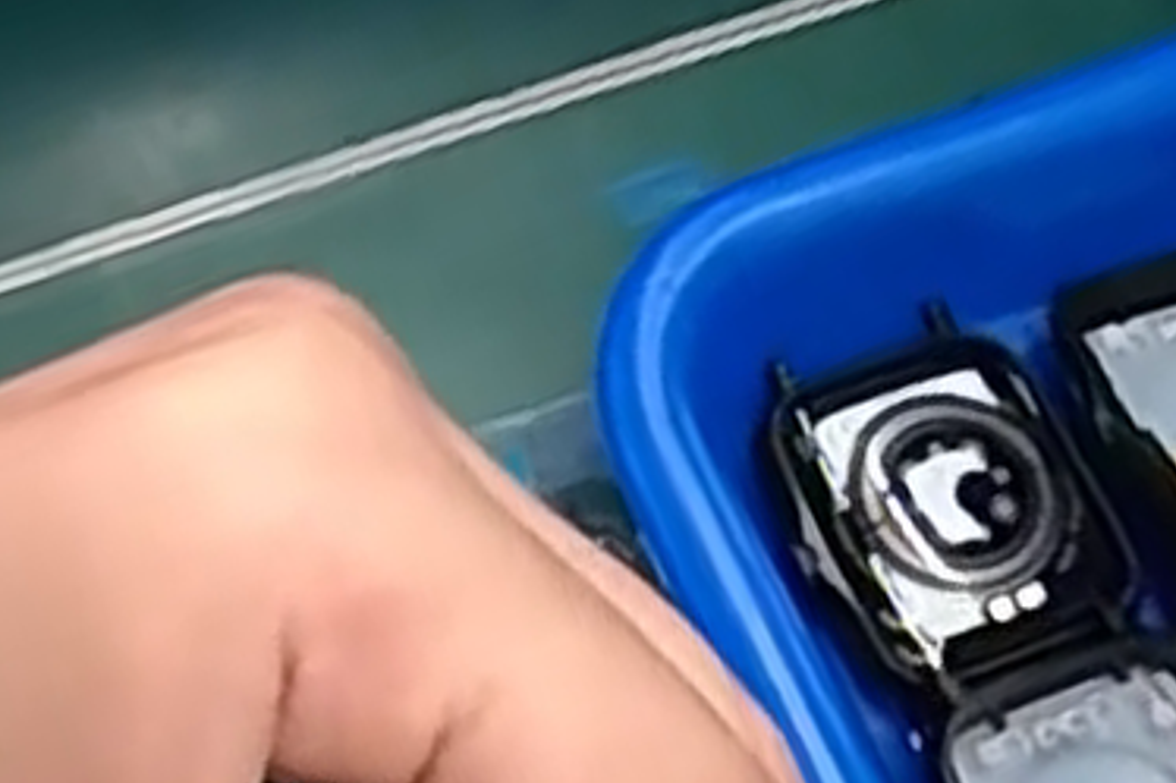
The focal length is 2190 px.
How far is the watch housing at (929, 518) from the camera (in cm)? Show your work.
Opposite edges: (893, 361), (1008, 673)
Actual span ≈ 3.9 cm
Apparent span = √((1008 − 893)² + (673 − 361)²) = 333 px
Distance = focal length × actual span / apparent span = 2190 × 3.9 / 333 = 25.6 cm
